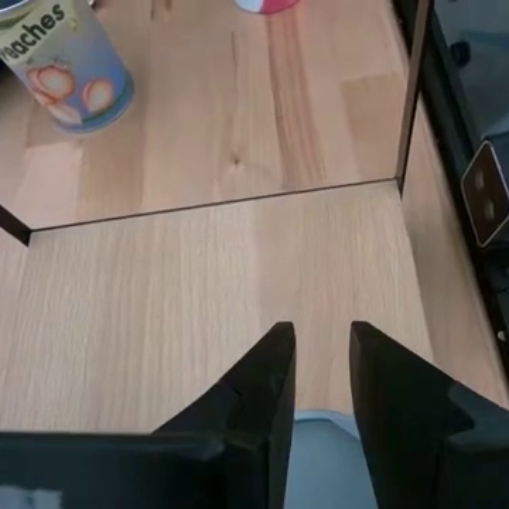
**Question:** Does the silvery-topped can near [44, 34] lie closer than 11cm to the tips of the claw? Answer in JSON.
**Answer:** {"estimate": false}

